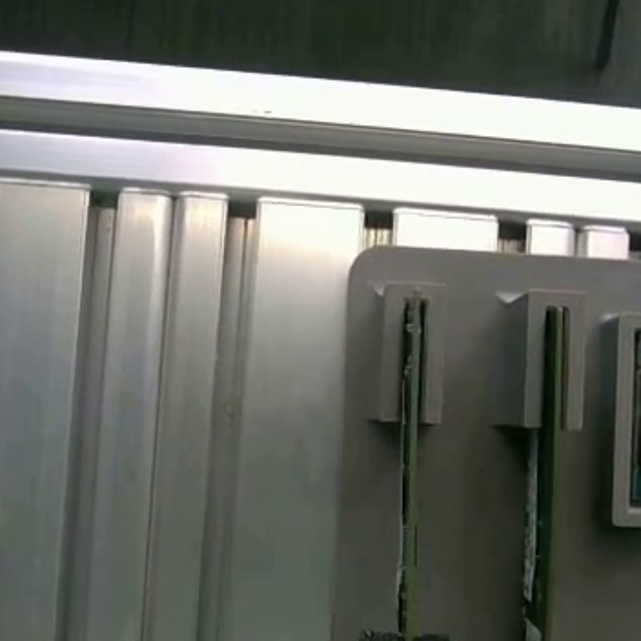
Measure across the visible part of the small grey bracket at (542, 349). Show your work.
Real size ≈ 3.5 cm
Edges: (539, 425), (545, 291)
Size in the image = sqrt((545 - 539)^2 + (425 - 291)^2) = 134 px
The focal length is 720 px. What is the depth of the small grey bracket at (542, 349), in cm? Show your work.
Distance from the camera = focal length * real size / size in the image = 720 * 3.5 / 134 = 18.8 cm
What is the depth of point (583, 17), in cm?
109.5
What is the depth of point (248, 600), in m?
0.203
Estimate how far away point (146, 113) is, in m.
0.210
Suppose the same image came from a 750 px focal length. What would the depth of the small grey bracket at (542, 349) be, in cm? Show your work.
Distance from the camera = focal length * real size / size in the image = 750 * 3.5 / 134 = 19.6 cm
